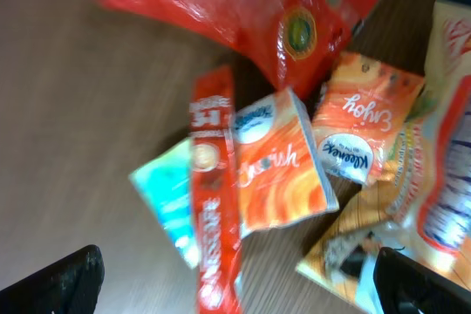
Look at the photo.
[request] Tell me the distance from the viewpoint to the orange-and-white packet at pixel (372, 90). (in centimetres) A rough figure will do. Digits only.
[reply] 16
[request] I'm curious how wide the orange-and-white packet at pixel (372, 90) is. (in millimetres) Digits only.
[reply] 50
